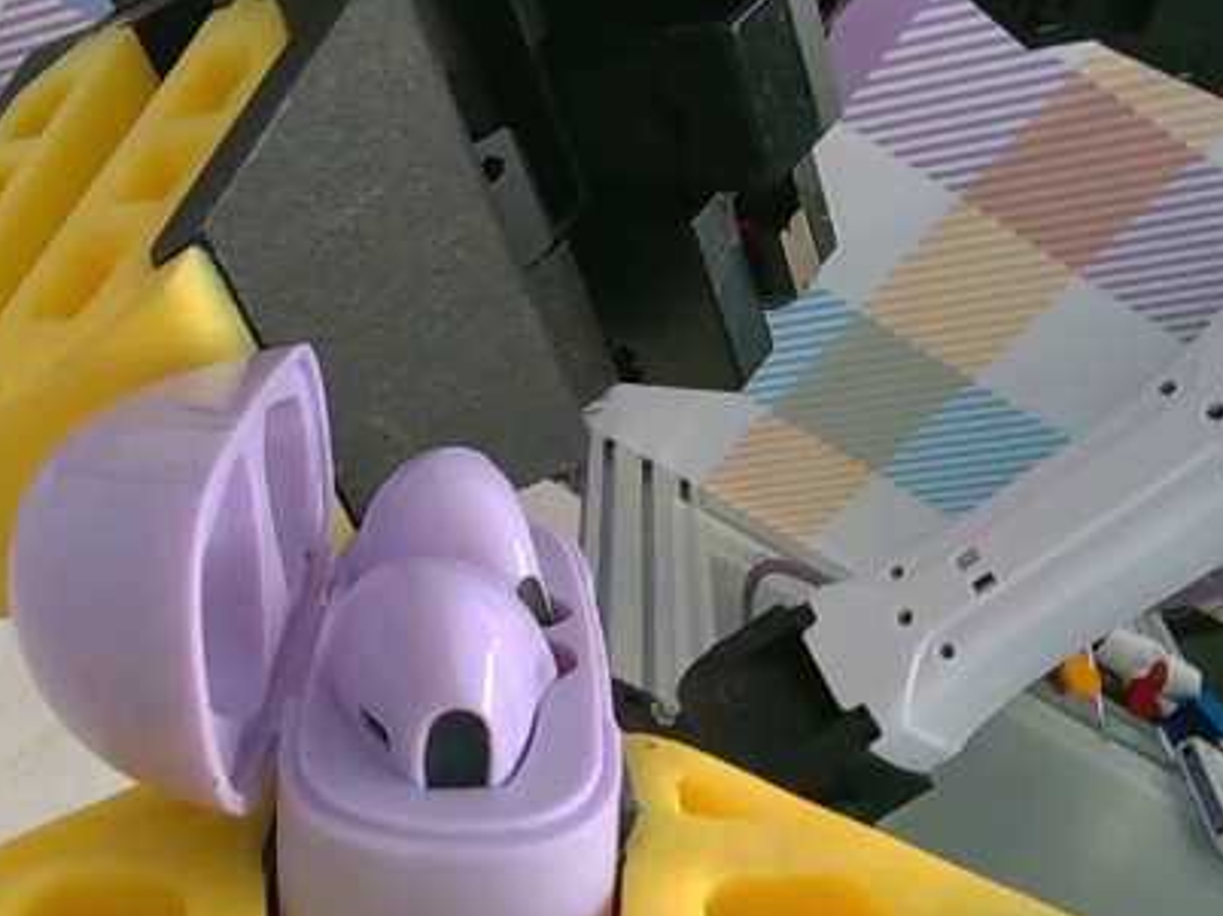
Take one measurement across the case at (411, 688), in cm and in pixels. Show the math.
True size ≈ 2.8 cm
Endpoints: (240, 815), (583, 563)
Apparent size = sqrt((583 - 240)^2 + (815 - 563)^2) = 426 px
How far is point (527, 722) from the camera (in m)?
0.07
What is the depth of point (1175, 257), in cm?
68.0
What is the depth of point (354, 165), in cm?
10.7
